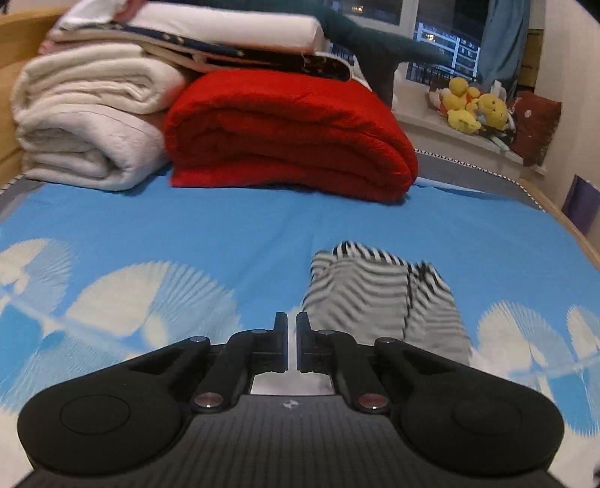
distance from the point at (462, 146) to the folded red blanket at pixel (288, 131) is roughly 870 millimeters
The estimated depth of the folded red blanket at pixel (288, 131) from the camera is 494 millimeters.
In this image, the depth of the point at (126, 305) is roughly 330 millimeters.
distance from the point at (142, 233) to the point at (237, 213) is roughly 186 millimeters
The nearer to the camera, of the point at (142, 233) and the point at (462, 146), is the point at (142, 233).
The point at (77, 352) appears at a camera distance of 257 millimeters.
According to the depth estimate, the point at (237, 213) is 527 millimeters from the camera.
